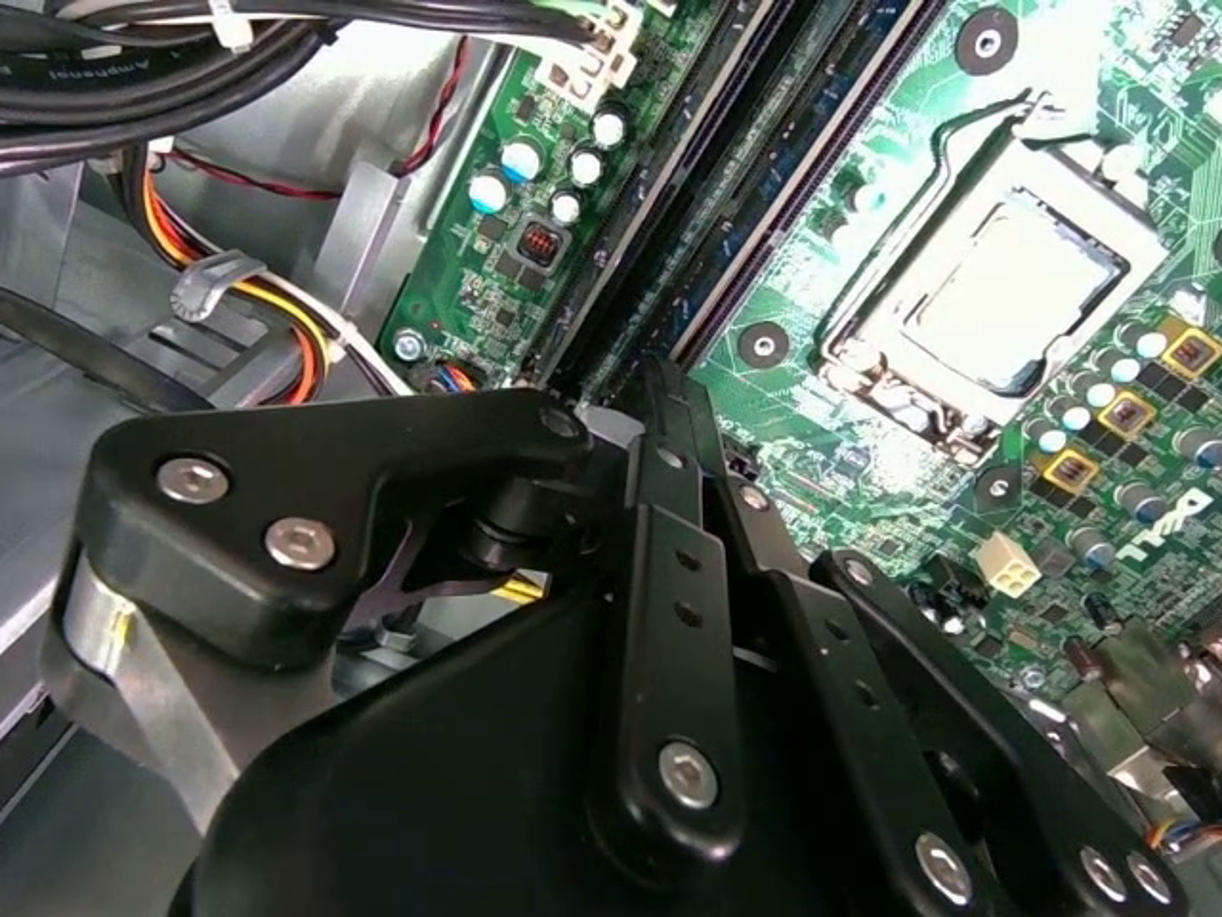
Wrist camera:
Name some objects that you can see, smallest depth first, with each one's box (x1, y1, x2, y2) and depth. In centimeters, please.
yellow and orange wire: [143, 172, 328, 405], 14.5 cm
red wire: [391, 36, 470, 178], 16.1 cm
red wire: [168, 151, 340, 201], 17.8 cm
green motherboard: [382, 4, 720, 384], 17.8 cm
green motherboard: [695, 0, 1222, 697], 19.5 cm

